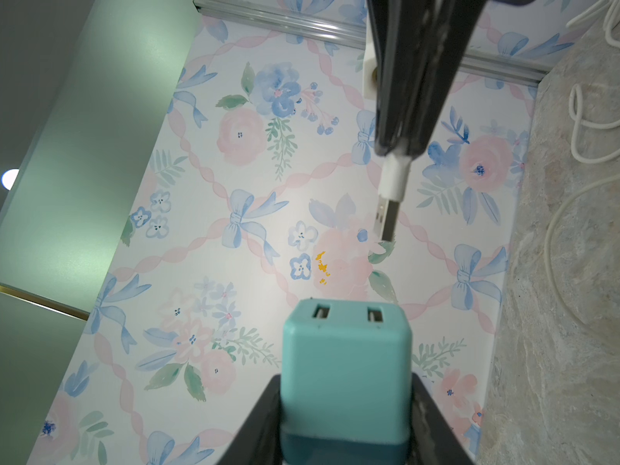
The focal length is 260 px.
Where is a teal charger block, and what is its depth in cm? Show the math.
Position in the image: (346, 378)
Endpoints: (280, 381), (411, 383)
Size in pixels = √((411 − 280)² + (383 − 381)²) = 131 px
Physical size ≈ 4.0 cm
Depth = focal length × physical size ÷ size in pixels = 260 × 4.0 ÷ 131 = 7.9 cm
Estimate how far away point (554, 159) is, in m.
0.507
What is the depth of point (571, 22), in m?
0.535
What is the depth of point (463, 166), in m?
0.653
